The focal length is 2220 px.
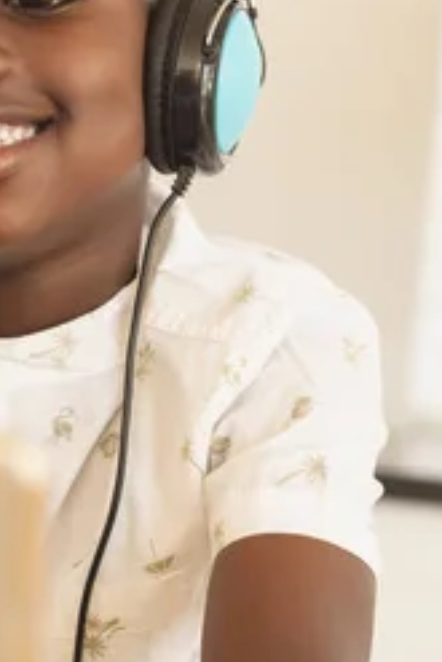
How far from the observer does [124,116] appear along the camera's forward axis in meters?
1.15

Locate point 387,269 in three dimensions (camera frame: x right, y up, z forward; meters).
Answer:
(0.19, 0.07, 2.57)

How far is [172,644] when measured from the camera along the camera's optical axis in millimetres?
1124

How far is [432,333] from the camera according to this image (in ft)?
8.79

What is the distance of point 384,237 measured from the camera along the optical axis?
2569 millimetres

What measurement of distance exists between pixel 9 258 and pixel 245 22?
19cm

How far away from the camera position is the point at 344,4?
2551 mm

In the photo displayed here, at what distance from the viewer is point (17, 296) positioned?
1169 millimetres

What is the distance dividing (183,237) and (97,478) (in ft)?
0.46

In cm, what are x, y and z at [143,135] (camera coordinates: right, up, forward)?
(-4, 10, 116)

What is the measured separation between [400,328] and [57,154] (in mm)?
1498

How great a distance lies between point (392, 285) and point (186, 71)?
1.44 metres

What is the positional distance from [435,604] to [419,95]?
2.05 feet

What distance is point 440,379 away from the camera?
2679mm

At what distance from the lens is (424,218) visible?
257 cm

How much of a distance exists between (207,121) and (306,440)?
0.19 meters

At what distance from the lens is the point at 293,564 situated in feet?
3.23

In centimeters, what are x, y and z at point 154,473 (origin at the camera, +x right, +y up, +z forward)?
(-3, -7, 112)
